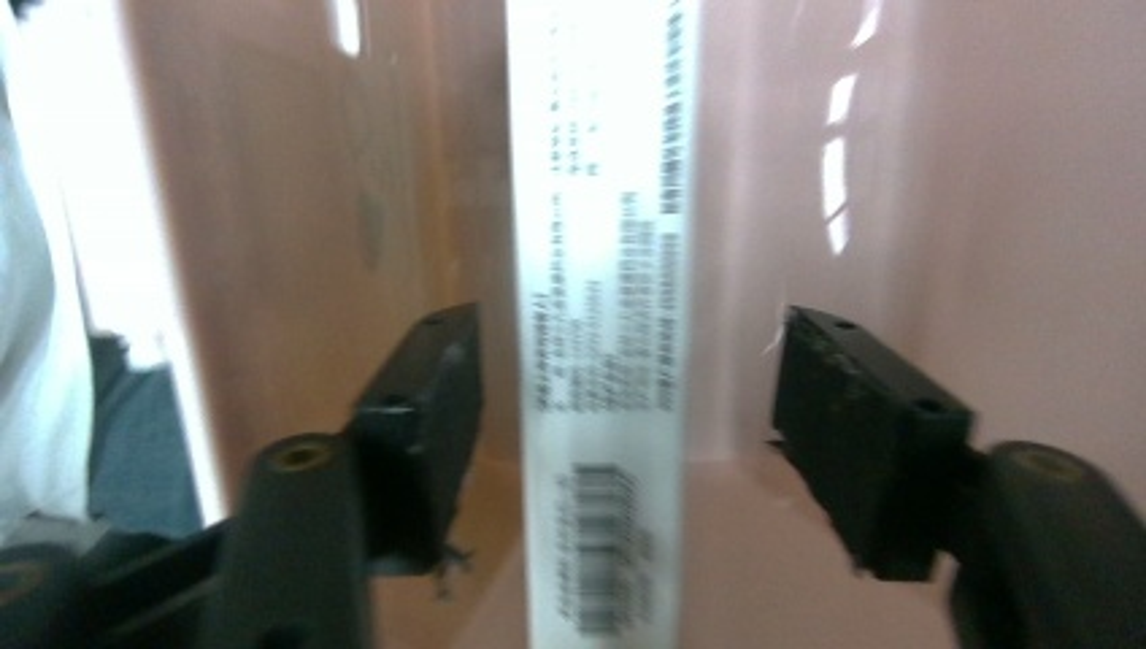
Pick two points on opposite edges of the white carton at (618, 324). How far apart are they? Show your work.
Real size ≈ 2.3 cm
Endpoints: (520, 324), (687, 324)
Apparent size = 687 − 520 = 167 px
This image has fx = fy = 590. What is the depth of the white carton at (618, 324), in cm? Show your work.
Depth = focal length × real size ÷ apparent size = 590 × 2.3 ÷ 167 = 8.1 cm
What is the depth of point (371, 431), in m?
0.070
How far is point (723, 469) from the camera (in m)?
0.208
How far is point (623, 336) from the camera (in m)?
0.081
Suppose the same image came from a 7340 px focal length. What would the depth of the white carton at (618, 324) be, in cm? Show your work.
Depth = focal length × real size ÷ apparent size = 7340 × 2.3 ÷ 167 = 101.1 cm
